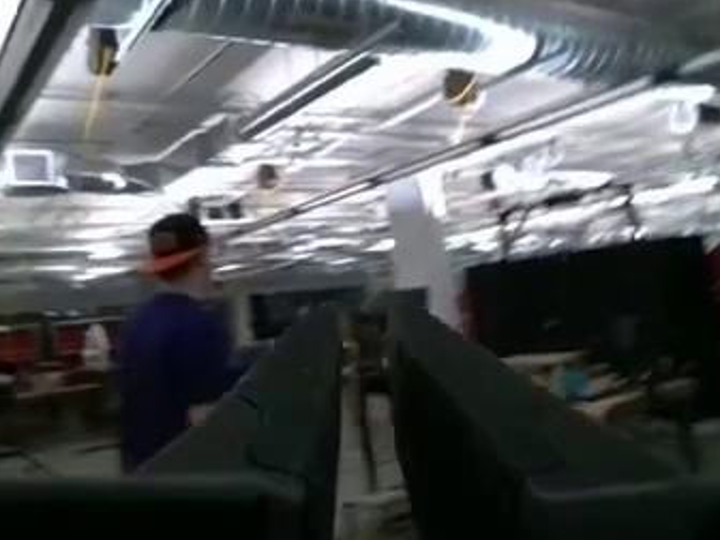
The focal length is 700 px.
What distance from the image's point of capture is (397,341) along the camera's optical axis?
0.10 metres

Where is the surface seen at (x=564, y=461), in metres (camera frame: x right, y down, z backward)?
(0.018, 0.017, -0.064)

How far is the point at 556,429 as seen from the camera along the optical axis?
6.9cm

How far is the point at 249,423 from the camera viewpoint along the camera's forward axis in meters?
0.07

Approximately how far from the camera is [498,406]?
0.245ft

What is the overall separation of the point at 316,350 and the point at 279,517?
50 mm

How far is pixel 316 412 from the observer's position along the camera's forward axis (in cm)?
7.0

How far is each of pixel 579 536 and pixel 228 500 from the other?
0.102 ft

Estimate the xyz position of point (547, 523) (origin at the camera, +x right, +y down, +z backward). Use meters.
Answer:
(0.015, 0.020, -0.059)

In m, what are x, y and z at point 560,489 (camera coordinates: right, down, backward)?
(0.016, 0.018, -0.059)

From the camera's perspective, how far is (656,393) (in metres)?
3.20

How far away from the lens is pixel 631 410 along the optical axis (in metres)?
3.11

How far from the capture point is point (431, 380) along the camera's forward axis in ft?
0.27

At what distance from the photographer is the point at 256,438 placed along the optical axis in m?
0.07
